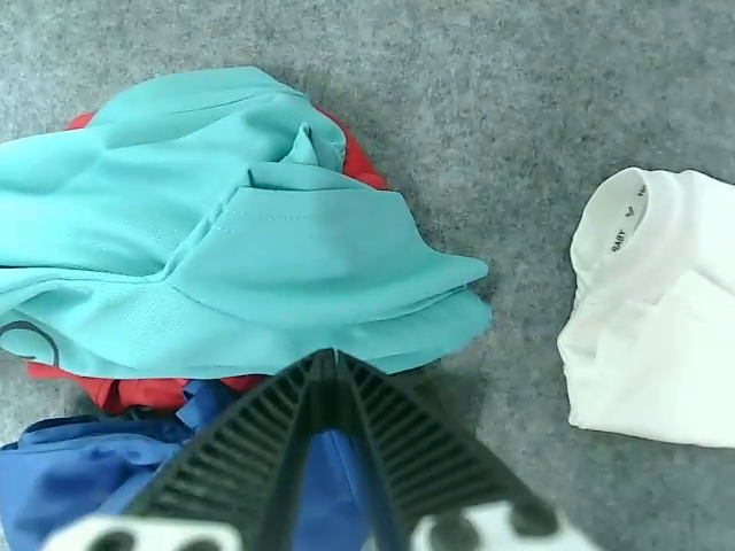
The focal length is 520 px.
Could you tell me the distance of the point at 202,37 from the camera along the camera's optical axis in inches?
11.14

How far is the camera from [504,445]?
0.273 metres

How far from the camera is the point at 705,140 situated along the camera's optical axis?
0.874ft

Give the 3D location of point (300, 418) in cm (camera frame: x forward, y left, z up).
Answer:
(10.7, 1.3, -2.9)

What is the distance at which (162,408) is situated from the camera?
9.91 inches

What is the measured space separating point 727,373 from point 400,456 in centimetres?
23.9

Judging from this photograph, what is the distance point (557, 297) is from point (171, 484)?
0.752 ft

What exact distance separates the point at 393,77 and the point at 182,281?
166mm

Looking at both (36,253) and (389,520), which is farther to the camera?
(36,253)

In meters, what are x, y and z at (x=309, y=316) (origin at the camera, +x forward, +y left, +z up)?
(0.194, 0.021, -0.015)

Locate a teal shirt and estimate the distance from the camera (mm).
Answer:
[230,253], 178 mm

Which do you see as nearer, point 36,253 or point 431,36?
point 36,253

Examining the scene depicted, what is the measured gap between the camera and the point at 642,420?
0.261 meters

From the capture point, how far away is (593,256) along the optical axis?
261 millimetres

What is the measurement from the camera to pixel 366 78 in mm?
276

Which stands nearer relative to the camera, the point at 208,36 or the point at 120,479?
the point at 120,479

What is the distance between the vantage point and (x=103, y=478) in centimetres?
24.8

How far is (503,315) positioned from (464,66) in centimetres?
13.3

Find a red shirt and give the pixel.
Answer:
[360,170]

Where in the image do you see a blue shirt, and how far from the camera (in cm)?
(82,482), 24.0 cm
